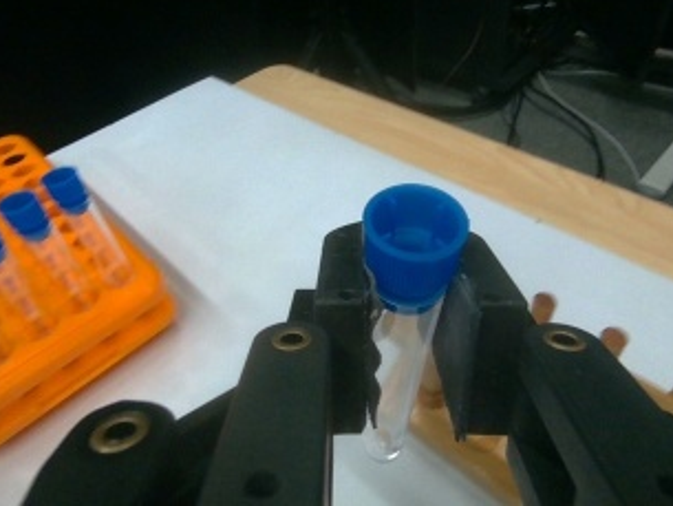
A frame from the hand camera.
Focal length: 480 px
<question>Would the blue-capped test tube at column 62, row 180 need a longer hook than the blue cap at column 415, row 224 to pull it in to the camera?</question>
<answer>yes</answer>
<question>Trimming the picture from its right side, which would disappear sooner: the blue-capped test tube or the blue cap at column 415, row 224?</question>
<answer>the blue cap</answer>
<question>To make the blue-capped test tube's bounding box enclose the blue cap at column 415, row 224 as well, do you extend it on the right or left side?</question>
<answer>right</answer>
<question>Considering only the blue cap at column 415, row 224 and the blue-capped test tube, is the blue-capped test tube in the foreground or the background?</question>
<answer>the background</answer>
